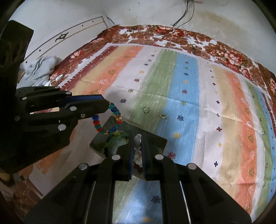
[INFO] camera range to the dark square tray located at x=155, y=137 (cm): 20
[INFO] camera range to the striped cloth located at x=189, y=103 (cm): 33
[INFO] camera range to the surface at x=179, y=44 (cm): 62
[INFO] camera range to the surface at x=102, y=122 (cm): 30
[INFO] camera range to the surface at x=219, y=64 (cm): 49
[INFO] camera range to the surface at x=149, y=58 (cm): 51
